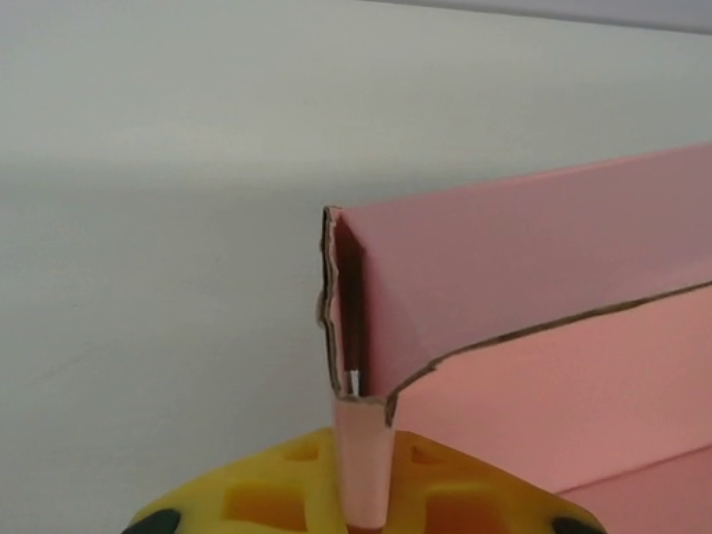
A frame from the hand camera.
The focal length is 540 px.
What depth would a depth sensor at the camera report for the spot at pixel (130, 39)?
36.7 cm
What depth would a depth sensor at the camera report for the spot at pixel (6, 117)?
30.8 cm
What depth would a depth sensor at the camera report for the spot at pixel (149, 41)?
36.9 cm
What depth would a depth sensor at the camera report for the spot at pixel (21, 347)?
23.5 cm
What depth would a depth sensor at the camera report for the spot at pixel (382, 54)?
40.9 cm
What depth would a depth sensor at the camera report for the spot at pixel (324, 409)?
24.2 cm
